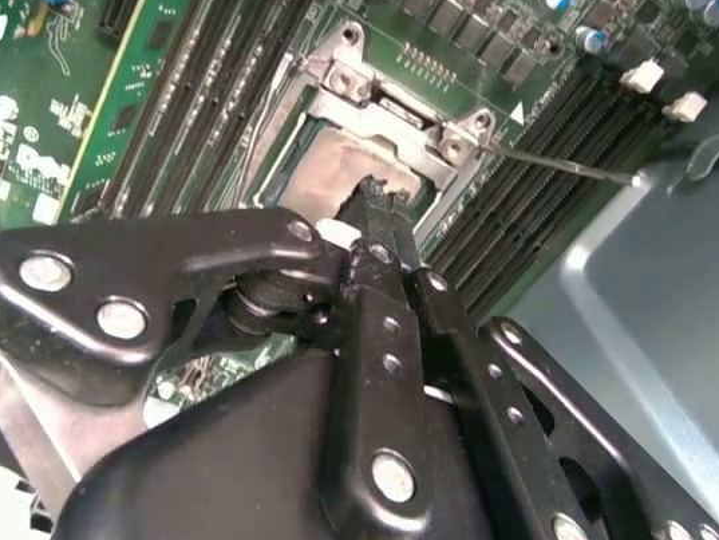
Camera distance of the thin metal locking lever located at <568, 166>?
0.20 m

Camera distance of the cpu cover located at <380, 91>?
0.18 m

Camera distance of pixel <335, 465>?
0.06 m

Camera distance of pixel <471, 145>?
0.19 m

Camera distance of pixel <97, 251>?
0.08 m

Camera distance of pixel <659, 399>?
0.16 m

